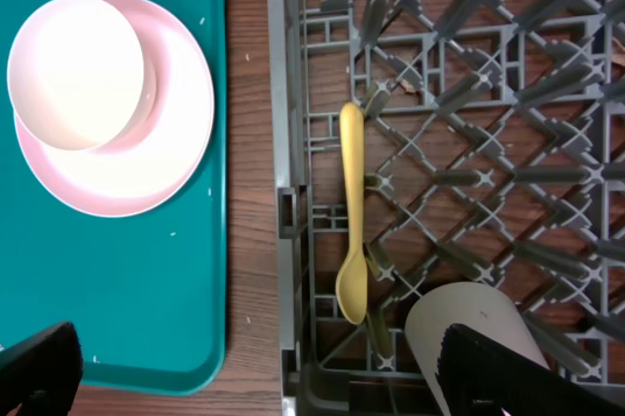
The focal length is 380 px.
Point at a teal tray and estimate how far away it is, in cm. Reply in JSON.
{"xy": [41, 265], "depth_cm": 36.5}
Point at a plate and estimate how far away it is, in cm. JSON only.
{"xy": [113, 181], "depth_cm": 34.0}
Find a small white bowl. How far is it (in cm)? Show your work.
Pixel: (82, 76)
Edge pixels: (13, 106), (138, 41)
Size in the image = sqrt((138 - 13)**2 + (106 - 41)**2) = 141 px
True size ~ 11.5 cm
Depth = focal length * true size / size in the image = 380 * 11.5 / 141 = 31.0 cm
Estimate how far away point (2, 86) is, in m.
0.361
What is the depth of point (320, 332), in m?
0.306
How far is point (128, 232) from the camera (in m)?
0.344
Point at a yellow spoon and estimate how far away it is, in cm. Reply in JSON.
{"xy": [351, 282], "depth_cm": 26.3}
